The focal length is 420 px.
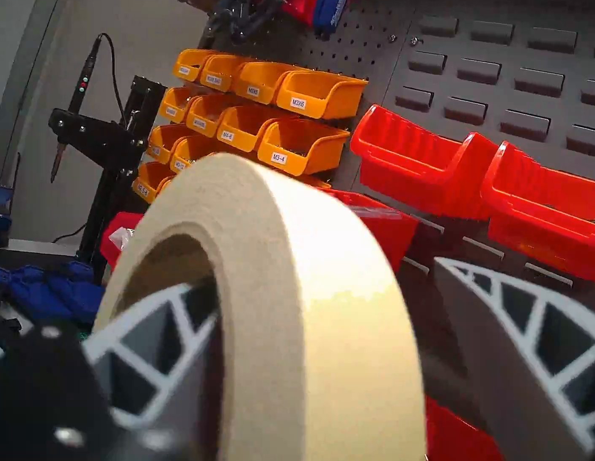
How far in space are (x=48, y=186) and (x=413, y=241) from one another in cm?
168.3

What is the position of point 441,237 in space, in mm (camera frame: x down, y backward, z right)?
(12, -462, 162)

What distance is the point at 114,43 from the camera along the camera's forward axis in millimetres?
1425

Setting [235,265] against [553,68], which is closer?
[235,265]

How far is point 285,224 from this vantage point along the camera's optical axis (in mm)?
73

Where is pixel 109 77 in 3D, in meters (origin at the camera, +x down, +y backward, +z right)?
(-0.516, -1.407, -0.672)

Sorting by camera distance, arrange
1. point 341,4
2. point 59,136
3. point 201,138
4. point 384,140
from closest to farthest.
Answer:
point 384,140 → point 341,4 → point 59,136 → point 201,138

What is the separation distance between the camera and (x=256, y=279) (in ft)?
0.239

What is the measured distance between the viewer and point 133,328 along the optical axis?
3.33 inches

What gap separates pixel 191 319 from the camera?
0.294ft

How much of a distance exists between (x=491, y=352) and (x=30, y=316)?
2.079ft

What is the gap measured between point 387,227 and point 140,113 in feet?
1.542

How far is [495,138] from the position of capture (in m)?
0.424

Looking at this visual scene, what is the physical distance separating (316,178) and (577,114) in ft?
1.100

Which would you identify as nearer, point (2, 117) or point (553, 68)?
point (553, 68)

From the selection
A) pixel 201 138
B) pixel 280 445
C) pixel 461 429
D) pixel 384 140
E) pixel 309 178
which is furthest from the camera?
pixel 201 138

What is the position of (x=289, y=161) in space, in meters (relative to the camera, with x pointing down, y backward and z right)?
(-0.084, -0.523, -0.013)

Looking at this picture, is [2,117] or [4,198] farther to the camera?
[2,117]

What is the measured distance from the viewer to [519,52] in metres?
0.404

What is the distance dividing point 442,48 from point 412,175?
0.851 ft

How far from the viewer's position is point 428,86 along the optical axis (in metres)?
0.482

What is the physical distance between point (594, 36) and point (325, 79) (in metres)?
0.342

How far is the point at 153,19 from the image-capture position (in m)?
1.254
